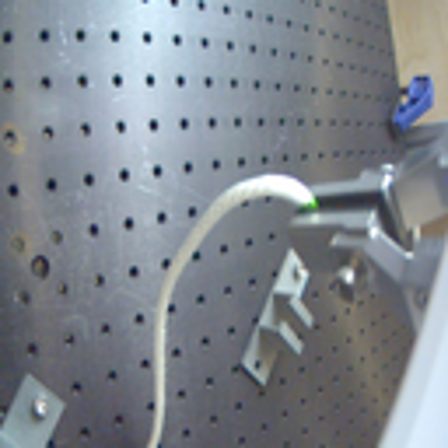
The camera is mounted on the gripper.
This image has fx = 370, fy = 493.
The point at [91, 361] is 0.0cm above the tabletop.
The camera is 23.4cm above the tabletop.
